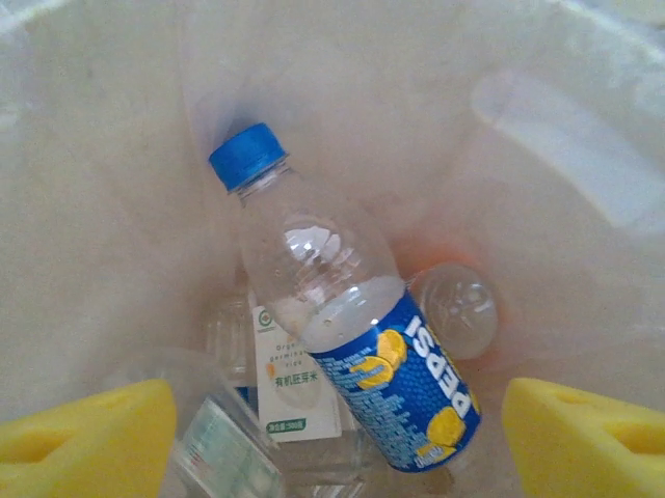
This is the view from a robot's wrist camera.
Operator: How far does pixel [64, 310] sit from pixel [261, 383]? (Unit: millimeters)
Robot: 142
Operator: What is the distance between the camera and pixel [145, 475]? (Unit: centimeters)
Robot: 8.2
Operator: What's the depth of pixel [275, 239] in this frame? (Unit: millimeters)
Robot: 178
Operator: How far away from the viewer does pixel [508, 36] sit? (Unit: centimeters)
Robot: 13.4
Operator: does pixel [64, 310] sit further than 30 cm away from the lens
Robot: No.
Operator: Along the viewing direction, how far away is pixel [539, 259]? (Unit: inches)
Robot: 7.4
